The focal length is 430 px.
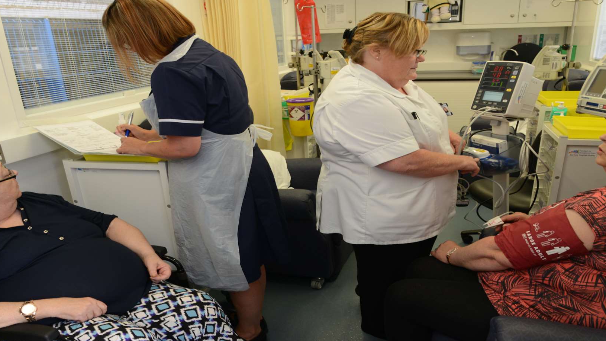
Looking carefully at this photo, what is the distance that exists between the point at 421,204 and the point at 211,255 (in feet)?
2.74

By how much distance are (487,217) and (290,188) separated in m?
1.70

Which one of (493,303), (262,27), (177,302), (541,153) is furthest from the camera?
(262,27)

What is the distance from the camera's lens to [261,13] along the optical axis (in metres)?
3.01

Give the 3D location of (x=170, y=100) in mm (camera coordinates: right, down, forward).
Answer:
(-436, -229, 1435)

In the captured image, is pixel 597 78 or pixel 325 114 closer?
pixel 325 114

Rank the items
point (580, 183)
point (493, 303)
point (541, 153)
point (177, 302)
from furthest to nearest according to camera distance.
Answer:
1. point (541, 153)
2. point (580, 183)
3. point (177, 302)
4. point (493, 303)

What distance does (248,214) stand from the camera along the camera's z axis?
170cm

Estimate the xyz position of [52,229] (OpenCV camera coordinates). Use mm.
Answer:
(-880, 208, 1523)

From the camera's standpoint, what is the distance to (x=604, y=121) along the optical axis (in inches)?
72.0

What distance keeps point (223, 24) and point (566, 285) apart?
8.41 feet

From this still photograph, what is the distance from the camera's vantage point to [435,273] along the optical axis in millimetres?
1567

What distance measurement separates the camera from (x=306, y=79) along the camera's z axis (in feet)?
13.0

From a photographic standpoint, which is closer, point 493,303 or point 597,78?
point 493,303

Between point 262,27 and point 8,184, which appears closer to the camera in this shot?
point 8,184

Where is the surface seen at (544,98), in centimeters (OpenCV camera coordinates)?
(140, -42, 251)

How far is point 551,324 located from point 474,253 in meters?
0.40

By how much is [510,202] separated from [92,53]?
2.51 meters

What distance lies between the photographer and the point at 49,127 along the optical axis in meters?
1.96

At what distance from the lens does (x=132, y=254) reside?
1587 millimetres

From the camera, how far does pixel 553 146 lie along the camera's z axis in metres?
2.04

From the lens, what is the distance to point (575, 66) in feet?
13.7

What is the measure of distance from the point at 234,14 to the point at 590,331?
104 inches
